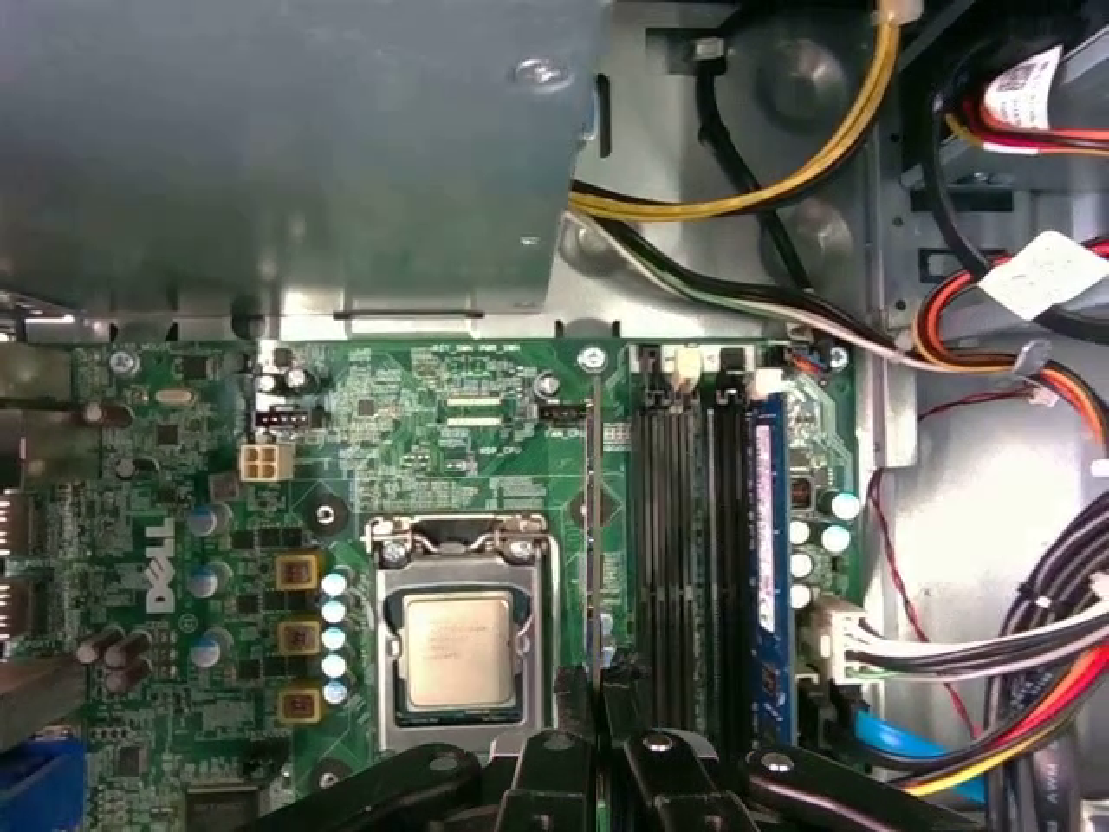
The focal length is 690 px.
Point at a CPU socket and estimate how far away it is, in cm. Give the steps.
Position in the image: (468, 605)
Edges: (377, 635), (559, 630)
Span in pixels = √((559 - 377)² + (635 - 630)²) = 182 px
True span ≈ 5.1 cm
Distance from the camera = focal length × true span / span in pixels = 690 × 5.1 / 182 = 19.3 cm
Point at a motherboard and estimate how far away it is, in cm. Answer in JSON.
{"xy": [314, 562], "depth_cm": 18.7}
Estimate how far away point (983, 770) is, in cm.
15.3
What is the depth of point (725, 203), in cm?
16.8
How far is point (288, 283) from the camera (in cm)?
16.4
